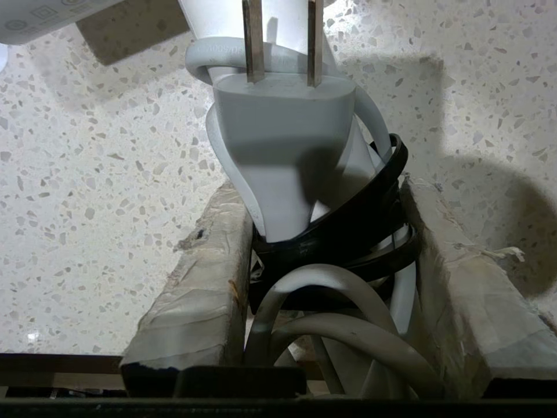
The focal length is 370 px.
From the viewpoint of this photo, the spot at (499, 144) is 0.163 m away.
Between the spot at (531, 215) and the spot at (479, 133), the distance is 0.048 m.
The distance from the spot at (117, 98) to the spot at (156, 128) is 0.021 m.
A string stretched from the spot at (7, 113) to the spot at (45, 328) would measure 0.103 m.
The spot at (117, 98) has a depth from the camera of 0.168 m.
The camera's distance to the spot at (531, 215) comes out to 0.169 m.
